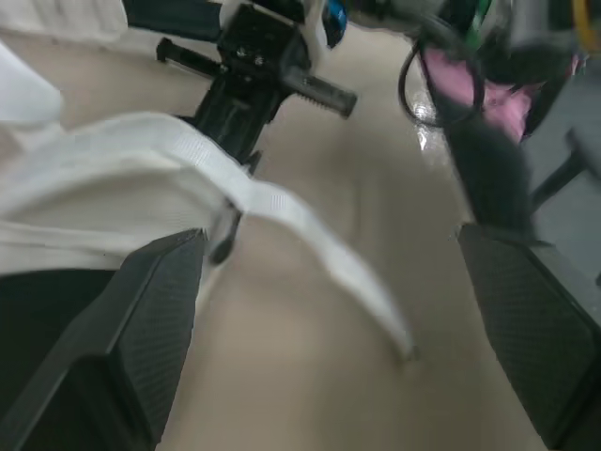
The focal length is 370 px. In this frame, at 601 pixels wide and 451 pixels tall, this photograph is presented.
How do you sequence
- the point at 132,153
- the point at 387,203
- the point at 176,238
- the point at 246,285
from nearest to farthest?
the point at 176,238 → the point at 132,153 → the point at 246,285 → the point at 387,203

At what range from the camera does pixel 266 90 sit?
0.206m

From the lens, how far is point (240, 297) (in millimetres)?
189

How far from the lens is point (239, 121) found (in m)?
0.197

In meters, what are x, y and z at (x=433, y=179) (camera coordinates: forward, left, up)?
(0.308, -0.110, 0.036)

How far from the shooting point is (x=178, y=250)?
83 mm

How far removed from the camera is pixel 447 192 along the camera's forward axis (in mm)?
302

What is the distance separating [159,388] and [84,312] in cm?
2.0

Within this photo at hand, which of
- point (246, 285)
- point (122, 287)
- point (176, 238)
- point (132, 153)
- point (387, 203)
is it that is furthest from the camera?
point (387, 203)

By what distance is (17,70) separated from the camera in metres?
0.149

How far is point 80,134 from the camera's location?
5.39 inches

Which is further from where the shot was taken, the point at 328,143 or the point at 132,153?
the point at 328,143

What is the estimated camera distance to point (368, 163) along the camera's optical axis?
297 mm

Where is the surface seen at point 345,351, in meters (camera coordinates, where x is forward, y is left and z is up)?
(0.184, -0.022, -0.064)

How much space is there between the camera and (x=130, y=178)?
134 mm

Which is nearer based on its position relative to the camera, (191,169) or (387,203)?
(191,169)

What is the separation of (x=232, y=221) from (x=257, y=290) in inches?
1.89

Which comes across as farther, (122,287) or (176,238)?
(176,238)

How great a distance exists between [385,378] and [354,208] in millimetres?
116

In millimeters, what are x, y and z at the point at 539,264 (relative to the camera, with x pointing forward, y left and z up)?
(70, -45, -8)

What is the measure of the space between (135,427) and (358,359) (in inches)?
5.33

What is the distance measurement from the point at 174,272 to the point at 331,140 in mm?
244

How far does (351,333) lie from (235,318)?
0.196 ft
